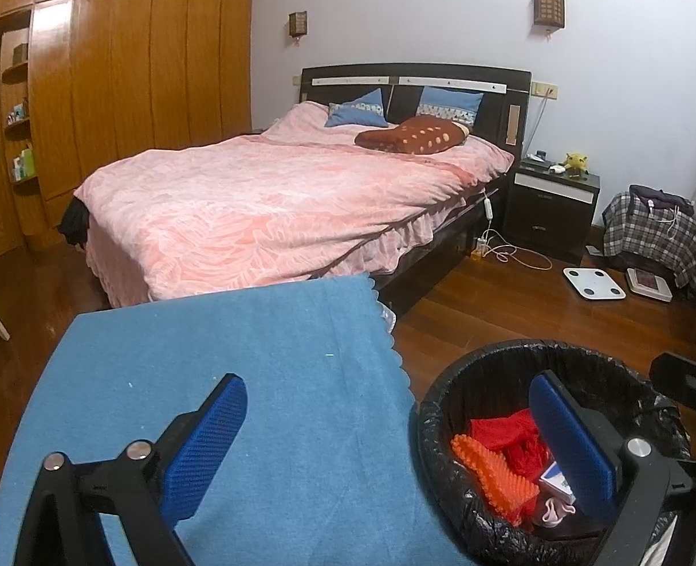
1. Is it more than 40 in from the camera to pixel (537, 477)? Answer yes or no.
no
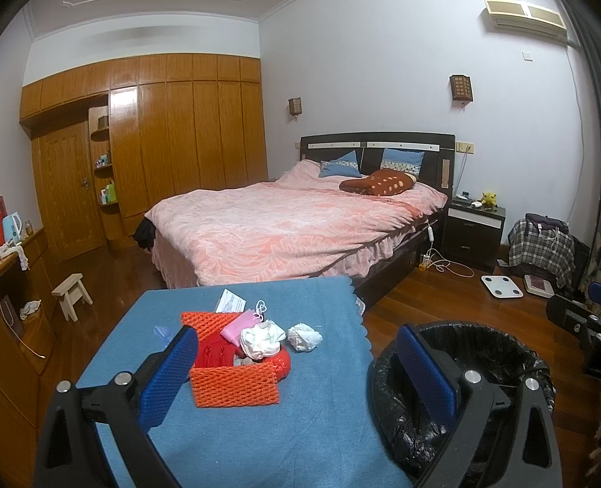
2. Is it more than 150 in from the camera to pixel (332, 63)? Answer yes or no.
no
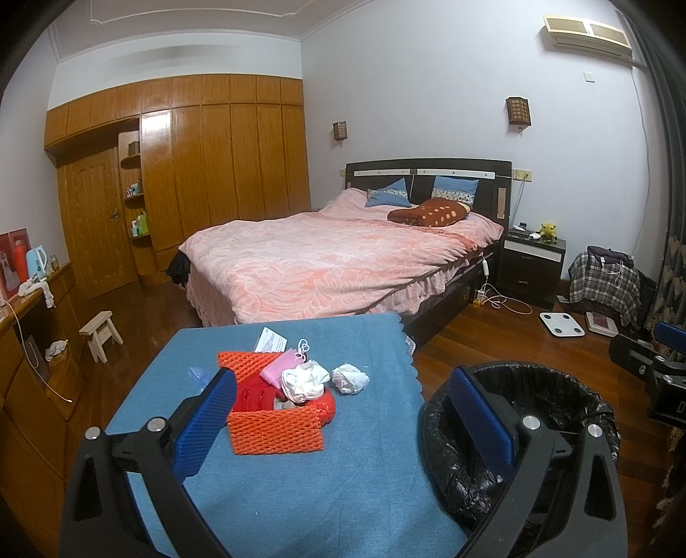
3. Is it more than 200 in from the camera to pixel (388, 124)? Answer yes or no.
no
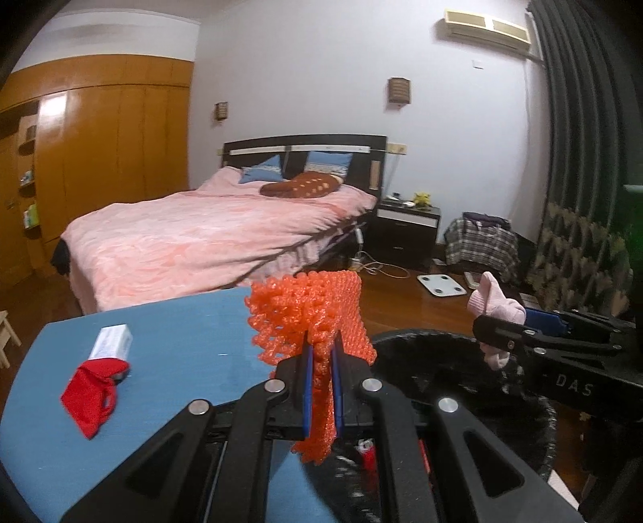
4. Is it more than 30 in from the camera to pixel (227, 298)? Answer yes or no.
no
